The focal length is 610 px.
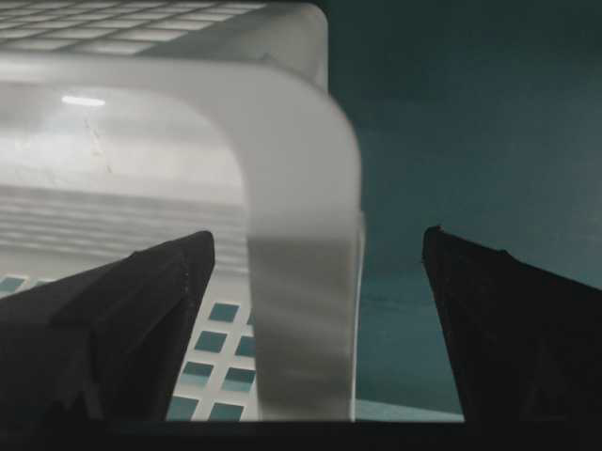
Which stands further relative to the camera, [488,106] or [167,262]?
[488,106]

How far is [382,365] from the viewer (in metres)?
0.255

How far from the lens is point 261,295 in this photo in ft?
0.321

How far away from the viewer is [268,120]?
0.082 meters

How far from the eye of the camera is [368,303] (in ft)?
0.789

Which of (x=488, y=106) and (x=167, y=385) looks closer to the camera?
(x=167, y=385)

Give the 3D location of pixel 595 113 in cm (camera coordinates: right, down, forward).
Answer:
(9.1, -3.7, 18.7)

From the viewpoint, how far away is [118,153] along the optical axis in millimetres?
228

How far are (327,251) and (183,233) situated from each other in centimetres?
15.7

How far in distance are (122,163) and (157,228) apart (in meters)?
0.029

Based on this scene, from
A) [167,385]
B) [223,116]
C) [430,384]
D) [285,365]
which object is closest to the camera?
[223,116]

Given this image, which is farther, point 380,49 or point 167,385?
point 380,49

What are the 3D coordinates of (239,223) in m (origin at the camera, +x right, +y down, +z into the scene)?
(-0.022, -0.004, 0.232)

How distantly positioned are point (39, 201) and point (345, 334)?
187mm

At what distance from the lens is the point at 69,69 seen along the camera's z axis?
0.276ft

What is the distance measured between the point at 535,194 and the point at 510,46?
0.166 feet

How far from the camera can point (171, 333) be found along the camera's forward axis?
0.447ft

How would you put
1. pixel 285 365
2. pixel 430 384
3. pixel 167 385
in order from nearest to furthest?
pixel 285 365
pixel 167 385
pixel 430 384

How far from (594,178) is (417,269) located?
2.66 inches

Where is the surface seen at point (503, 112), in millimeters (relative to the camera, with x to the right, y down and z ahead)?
(65, -38, 193)

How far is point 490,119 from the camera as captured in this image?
0.195m

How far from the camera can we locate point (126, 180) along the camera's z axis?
0.764 ft
